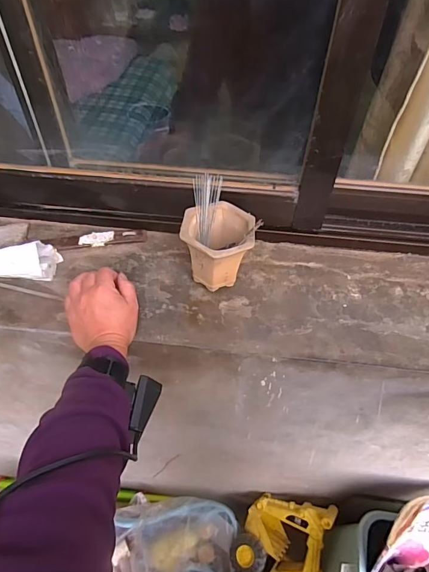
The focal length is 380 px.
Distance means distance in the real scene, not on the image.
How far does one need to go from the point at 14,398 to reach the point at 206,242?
443 millimetres

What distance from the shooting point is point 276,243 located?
603 mm

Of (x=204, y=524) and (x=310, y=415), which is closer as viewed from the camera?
(x=310, y=415)

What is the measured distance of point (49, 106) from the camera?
1.696 ft

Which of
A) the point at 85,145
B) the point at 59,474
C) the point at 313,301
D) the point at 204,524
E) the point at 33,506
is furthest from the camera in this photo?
the point at 85,145

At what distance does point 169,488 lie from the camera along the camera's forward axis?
104.2 centimetres

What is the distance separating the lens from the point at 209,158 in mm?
590

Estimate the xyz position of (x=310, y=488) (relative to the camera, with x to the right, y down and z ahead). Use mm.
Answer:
(217, 460, 861)

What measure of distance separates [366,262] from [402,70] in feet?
0.972

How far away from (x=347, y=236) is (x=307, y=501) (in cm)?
67.5

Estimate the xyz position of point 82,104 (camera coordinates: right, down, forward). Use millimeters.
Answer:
(-664, -914, 1934)

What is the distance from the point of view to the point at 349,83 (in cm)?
42.1

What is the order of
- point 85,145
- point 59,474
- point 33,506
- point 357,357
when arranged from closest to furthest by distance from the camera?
point 33,506 < point 59,474 < point 357,357 < point 85,145

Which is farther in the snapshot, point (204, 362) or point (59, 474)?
point (204, 362)

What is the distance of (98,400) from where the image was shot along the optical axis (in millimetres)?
358

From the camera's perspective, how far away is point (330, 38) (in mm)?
399

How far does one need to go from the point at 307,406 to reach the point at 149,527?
0.627 meters

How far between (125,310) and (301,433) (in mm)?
382

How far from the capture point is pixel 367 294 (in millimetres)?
543

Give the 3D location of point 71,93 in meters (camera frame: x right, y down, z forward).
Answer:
(-0.946, -1.273, 2.535)

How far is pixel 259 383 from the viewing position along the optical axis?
53.1 centimetres

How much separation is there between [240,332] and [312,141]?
0.257 m

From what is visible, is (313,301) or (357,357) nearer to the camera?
(357,357)
